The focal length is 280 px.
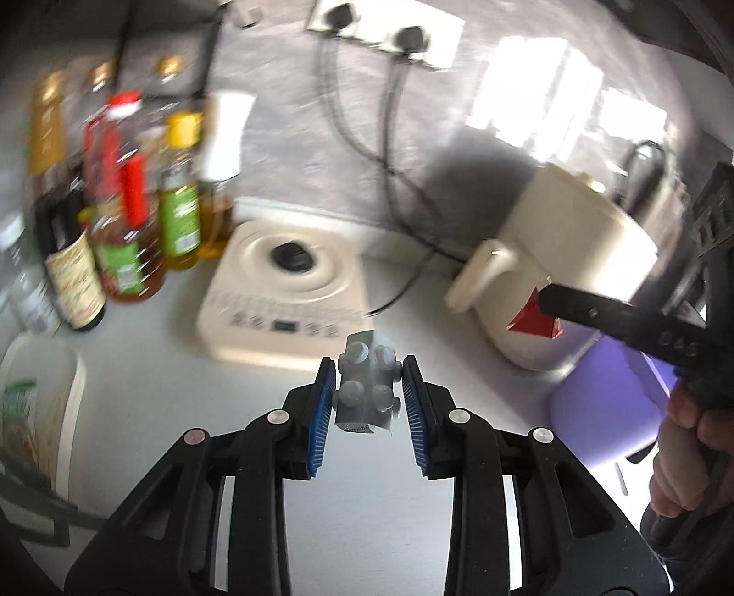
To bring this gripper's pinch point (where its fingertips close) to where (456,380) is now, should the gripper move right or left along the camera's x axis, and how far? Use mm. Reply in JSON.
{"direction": "right", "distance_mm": 106}

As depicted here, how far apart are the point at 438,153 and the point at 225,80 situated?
31.2 cm

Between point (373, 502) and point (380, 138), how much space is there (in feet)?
1.338

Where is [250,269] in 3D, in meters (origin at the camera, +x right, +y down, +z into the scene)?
(-0.130, -0.023, 0.302)

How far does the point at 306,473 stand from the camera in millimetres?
65

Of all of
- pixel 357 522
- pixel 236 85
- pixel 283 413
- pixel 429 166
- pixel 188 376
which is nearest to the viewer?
pixel 283 413

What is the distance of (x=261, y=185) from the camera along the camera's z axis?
0.364 m

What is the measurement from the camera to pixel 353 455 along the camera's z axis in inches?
8.26

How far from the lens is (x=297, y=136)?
12.86 inches

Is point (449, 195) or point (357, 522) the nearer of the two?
point (357, 522)

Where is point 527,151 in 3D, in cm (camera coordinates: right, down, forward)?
(26.2, -22.6, 36.3)

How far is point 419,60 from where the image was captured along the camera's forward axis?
0.867ft

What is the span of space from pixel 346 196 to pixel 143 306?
307 mm

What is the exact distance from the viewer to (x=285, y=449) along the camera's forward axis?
0.068 metres

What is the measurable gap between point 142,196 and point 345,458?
29.4cm

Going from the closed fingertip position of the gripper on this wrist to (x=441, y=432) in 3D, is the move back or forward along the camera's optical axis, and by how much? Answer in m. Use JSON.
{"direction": "back", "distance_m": 0.056}

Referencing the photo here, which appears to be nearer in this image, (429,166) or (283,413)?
(283,413)

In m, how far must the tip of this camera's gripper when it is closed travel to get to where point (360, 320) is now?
0.164

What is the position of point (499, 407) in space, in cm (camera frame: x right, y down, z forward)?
(15.9, 14.0, 29.1)

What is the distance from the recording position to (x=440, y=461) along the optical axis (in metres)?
0.065

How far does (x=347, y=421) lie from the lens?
0.321ft

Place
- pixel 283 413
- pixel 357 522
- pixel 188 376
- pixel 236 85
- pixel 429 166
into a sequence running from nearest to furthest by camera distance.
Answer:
pixel 283 413, pixel 357 522, pixel 188 376, pixel 236 85, pixel 429 166

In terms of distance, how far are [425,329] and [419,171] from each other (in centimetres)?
22.4

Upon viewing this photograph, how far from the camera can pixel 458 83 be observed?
0.293 m

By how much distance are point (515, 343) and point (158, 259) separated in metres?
0.449

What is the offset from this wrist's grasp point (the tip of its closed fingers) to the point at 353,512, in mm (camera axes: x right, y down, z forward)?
(-10, 137, 40)

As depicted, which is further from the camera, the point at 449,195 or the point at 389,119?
the point at 449,195
